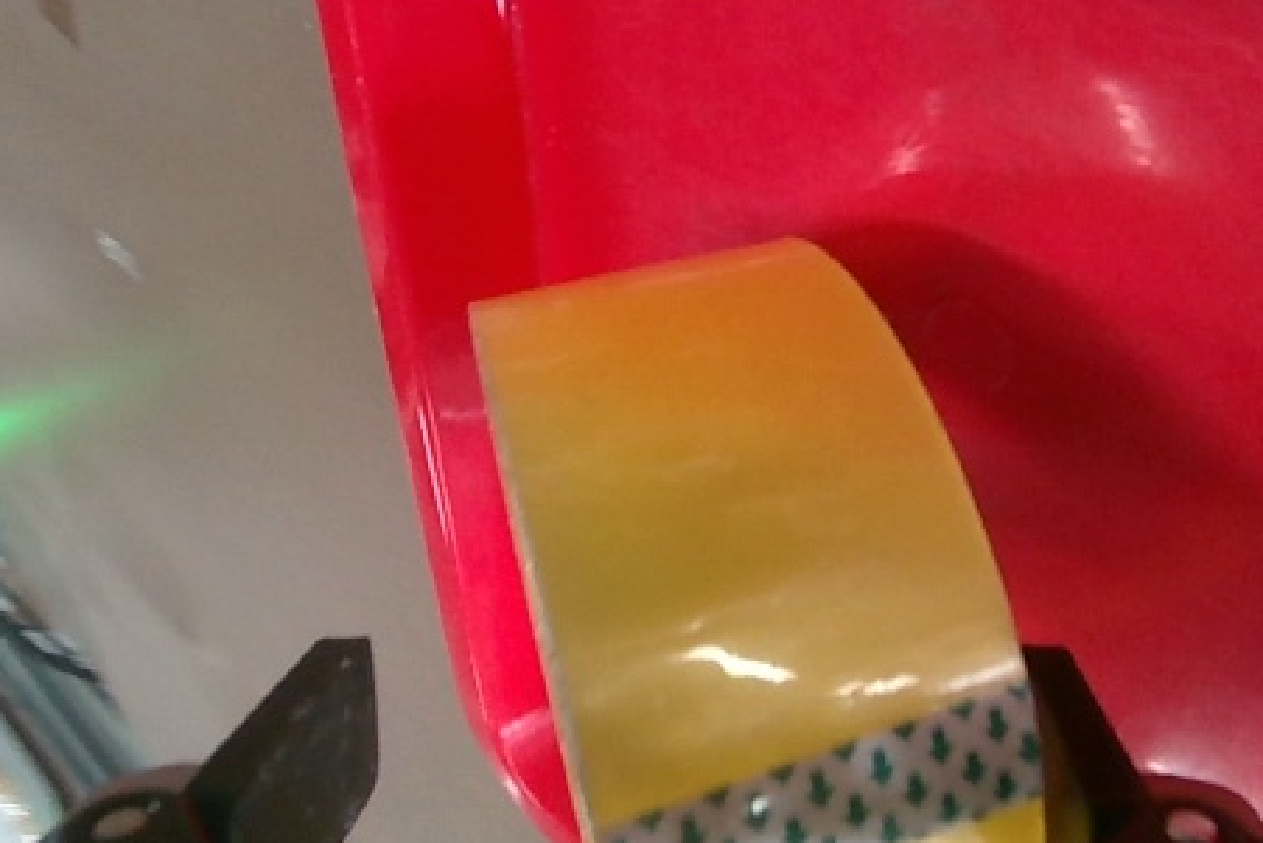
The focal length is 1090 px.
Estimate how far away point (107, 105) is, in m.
0.393
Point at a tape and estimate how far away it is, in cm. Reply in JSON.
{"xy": [785, 670], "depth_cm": 11.7}
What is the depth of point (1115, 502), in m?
0.167
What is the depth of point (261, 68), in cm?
30.3
